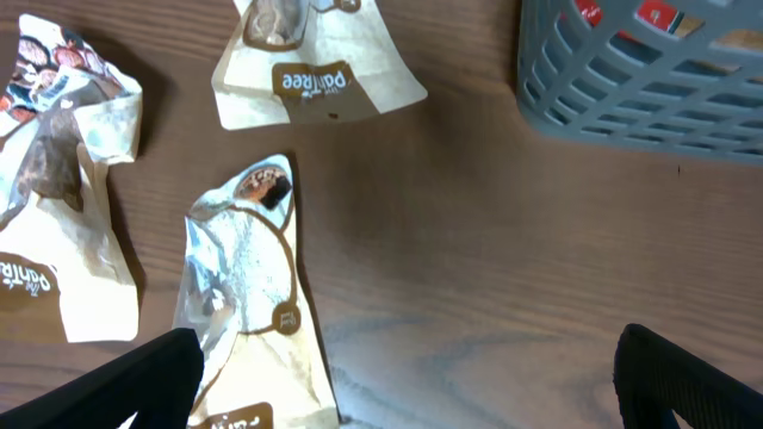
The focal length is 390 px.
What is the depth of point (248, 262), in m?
0.27
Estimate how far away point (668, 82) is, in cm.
18.8
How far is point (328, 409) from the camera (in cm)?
27.8
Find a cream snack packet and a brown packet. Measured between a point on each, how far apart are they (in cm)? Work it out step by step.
Cream snack packet: at (69, 101), depth ≈ 25.3 cm
Brown packet: at (242, 303), depth ≈ 26.2 cm
Difference across the image ≈ 17.5 cm
Depth difference = 26.2 − 25.3 = 0.9 cm
Straight-line distance = √(difference across the image² + depth difference²) = √(17.5² + 0.9²) = 17.5 cm
